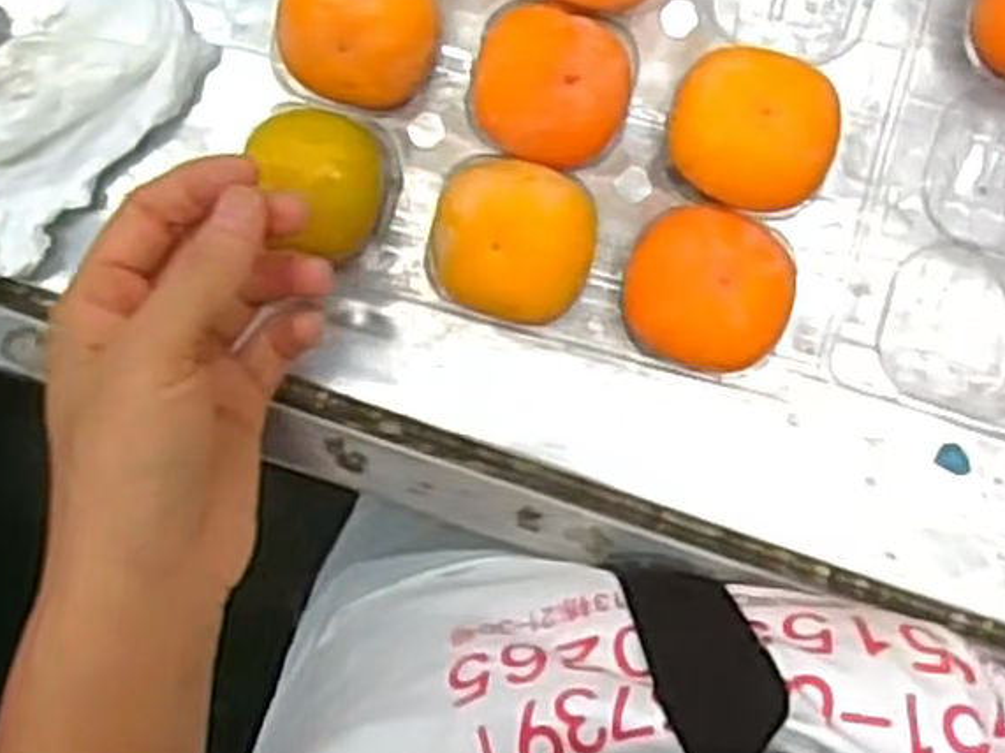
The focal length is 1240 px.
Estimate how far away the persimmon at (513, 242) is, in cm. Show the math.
Edge pixels: (513, 160), (513, 325)
True size ≈ 5.6 cm
Size in the image = 325 - 160 = 165 px
Depth = focal length · true size / size in the image = 1240 · 5.6 / 165 = 42.1 cm
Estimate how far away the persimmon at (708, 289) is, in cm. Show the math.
Edge pixels: (620, 289), (796, 289)
True size ≈ 5.9 cm
Size in the image = 796 - 620 = 176 px
Depth = focal length · true size / size in the image = 1240 · 5.9 / 176 = 41.6 cm
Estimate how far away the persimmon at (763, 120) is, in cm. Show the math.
Edge pixels: (665, 133), (841, 133)
True size ≈ 5.9 cm
Size in the image = 841 - 665 = 176 px
Depth = focal length · true size / size in the image = 1240 · 5.9 / 176 = 41.6 cm
